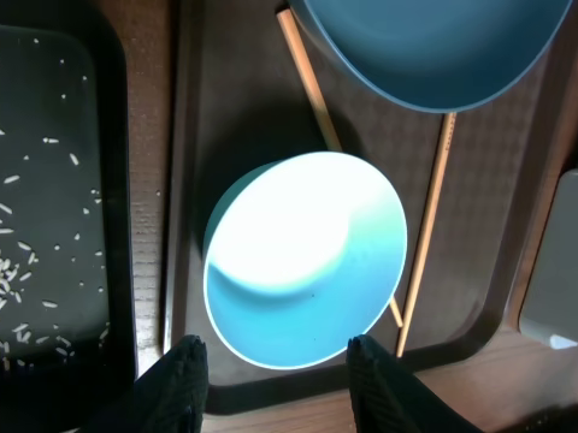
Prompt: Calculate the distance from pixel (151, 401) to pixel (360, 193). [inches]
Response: 7.3

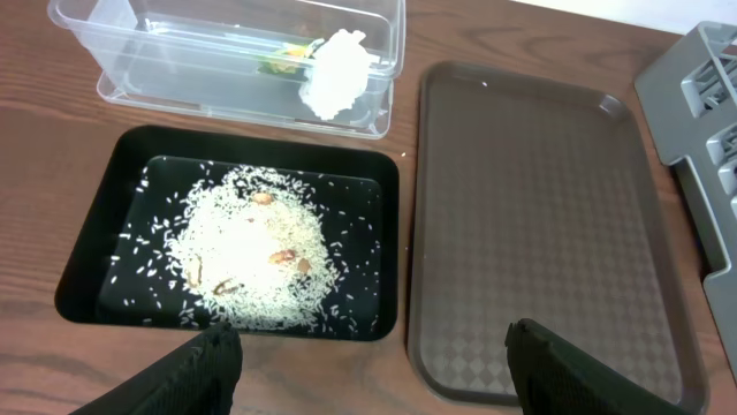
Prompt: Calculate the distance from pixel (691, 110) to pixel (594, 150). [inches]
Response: 4.9

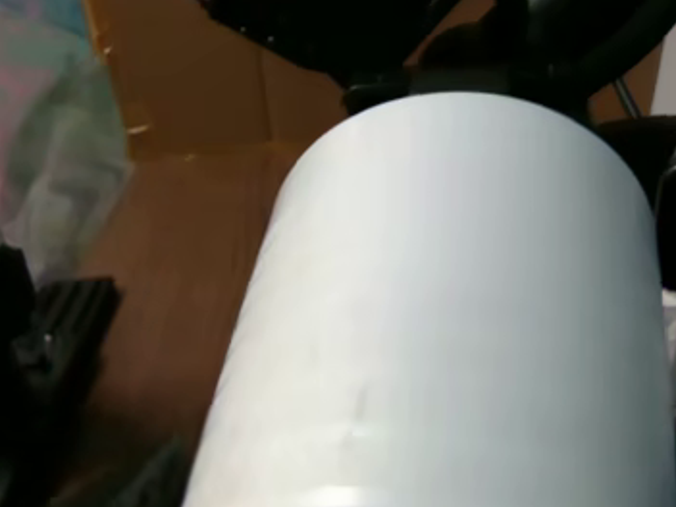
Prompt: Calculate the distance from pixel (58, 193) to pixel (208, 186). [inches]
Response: 11.5

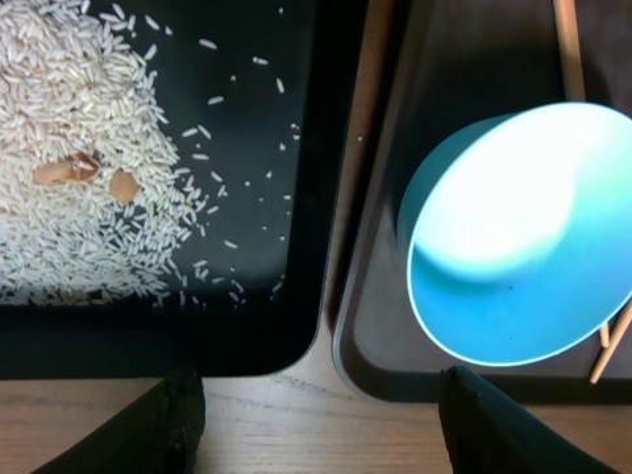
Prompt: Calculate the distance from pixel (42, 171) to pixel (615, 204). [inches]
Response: 10.1

